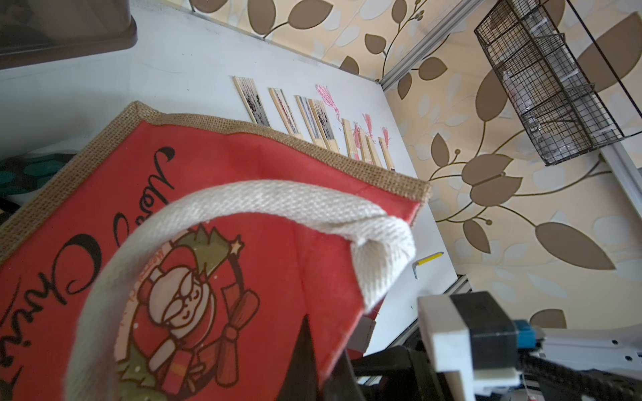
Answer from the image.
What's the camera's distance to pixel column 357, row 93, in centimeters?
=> roughly 73.6 centimeters
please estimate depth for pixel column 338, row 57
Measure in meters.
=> roughly 0.702 meters
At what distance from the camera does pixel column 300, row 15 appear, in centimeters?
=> roughly 54.7 centimeters
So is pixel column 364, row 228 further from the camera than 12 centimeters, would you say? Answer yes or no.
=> no
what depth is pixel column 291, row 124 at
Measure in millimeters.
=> roughly 499 millimeters
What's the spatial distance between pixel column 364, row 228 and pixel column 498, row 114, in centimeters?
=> roughly 79.5 centimeters
